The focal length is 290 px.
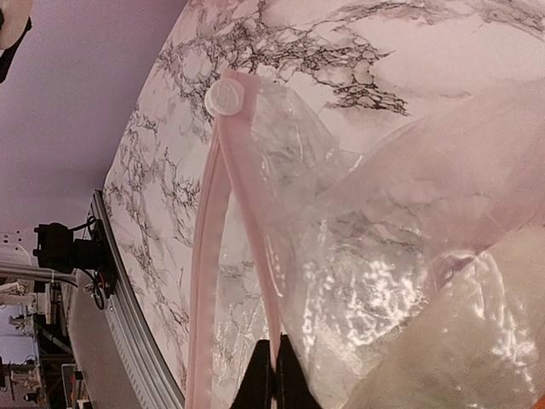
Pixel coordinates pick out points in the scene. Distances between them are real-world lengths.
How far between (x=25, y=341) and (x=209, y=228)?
394.7 cm

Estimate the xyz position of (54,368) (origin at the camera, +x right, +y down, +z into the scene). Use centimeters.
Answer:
(-241.9, 190.0, 237.7)

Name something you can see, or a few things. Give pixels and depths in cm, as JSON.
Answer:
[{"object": "limp zip-top bag", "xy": [375, 281], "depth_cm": 18.1}, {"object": "stiff zip strip", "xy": [242, 144], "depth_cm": 28.5}]

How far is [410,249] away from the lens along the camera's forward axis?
0.551 ft

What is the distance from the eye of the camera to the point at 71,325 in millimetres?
754

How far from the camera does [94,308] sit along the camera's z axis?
22.52 inches

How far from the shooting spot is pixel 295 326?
0.705 feet

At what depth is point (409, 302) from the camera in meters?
0.163

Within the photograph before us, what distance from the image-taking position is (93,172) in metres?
0.654

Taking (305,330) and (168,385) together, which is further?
(168,385)

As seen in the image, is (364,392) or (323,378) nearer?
(364,392)

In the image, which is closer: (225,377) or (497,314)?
(497,314)

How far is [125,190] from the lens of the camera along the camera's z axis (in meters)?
0.512

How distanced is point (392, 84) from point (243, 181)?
0.156 metres

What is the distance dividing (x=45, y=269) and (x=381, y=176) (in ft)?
2.927

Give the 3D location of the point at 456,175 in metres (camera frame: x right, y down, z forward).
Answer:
(0.118, -0.017, 0.155)

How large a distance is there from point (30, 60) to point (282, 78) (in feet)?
1.885

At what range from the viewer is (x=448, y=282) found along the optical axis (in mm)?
148
